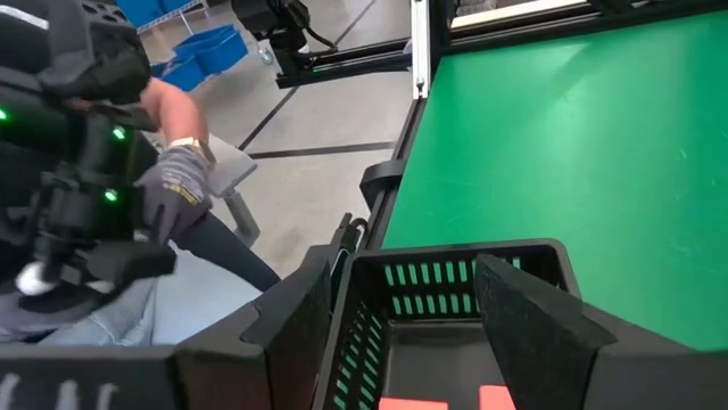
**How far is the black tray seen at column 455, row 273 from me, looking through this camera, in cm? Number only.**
20.8

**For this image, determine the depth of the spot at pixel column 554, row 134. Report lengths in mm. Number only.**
325

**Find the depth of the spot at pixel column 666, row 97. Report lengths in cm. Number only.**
32.3

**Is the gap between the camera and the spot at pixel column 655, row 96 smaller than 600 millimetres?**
yep

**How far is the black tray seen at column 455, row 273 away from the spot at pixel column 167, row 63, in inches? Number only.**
124.9

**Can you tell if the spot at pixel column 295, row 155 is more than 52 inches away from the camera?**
yep

